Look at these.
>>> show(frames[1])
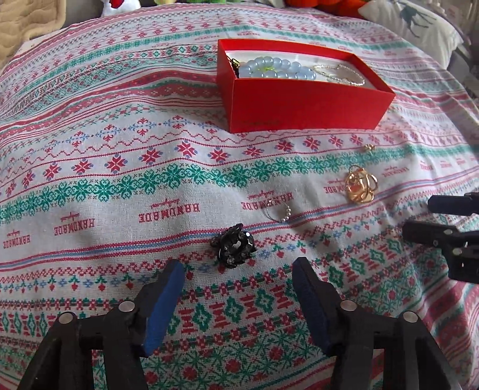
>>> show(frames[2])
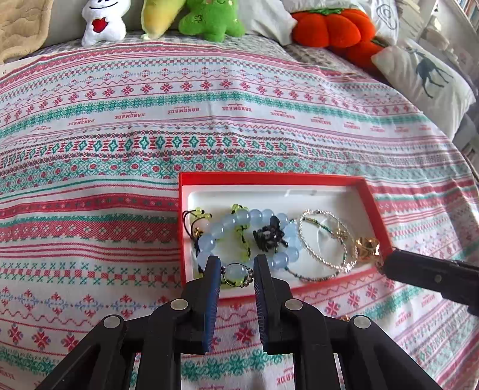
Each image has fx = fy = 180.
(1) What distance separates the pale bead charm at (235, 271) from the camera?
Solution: ~14.3 cm
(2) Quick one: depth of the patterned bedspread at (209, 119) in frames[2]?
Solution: ~26.0 cm
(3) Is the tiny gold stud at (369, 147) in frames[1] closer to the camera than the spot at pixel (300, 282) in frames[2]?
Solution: no
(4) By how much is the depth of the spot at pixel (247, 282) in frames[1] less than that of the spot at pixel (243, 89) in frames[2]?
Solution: 17.1 cm
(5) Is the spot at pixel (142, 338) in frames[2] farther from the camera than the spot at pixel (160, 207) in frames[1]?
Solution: no
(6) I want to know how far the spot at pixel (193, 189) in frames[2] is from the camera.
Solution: ~16.9 cm
